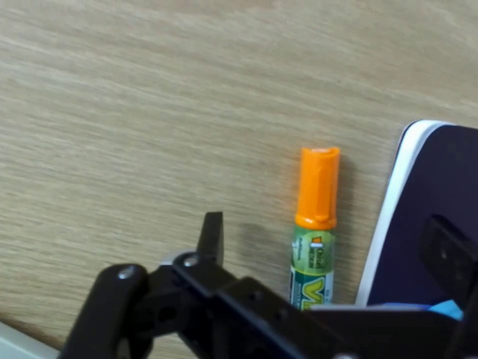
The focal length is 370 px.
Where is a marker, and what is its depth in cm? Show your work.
Pixel: (314, 240)
Edges: (295, 227), (332, 229)
Size in the image = sqrt((332 - 295)**2 + (229 - 227)**2) = 37 px
Real size ~ 1.7 cm
Depth = focal length * real size / size in the image = 370 * 1.7 / 37 = 17.0 cm
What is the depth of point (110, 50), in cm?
14.8
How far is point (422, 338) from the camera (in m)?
0.09
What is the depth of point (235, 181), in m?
0.17
